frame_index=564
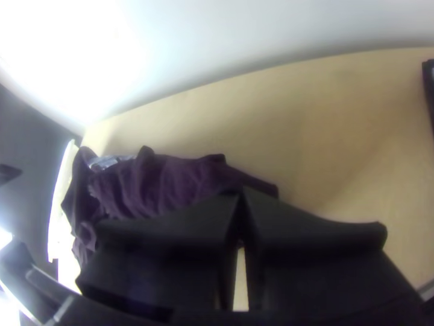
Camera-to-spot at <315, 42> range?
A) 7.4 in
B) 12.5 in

B

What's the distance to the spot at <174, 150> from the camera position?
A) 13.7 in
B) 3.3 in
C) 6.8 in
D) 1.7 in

A

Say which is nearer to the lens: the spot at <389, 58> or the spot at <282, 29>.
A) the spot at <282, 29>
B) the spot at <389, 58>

B

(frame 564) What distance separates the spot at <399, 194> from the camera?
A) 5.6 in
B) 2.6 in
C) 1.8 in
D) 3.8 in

A

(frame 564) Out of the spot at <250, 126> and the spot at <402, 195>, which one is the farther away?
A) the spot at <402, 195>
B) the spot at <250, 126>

B

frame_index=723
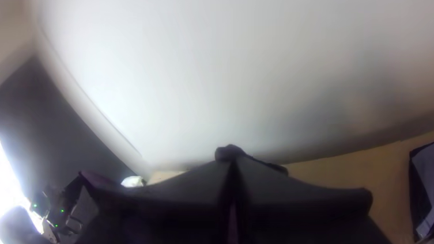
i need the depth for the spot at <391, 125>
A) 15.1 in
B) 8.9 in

A

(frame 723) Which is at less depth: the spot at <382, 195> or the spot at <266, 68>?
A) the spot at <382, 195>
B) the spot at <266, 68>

A

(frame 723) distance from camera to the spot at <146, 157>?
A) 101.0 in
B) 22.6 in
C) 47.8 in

C

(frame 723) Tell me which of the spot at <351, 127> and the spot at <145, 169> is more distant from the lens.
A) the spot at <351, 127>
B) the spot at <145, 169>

B

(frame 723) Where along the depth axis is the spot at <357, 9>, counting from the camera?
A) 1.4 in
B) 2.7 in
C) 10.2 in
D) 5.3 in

C

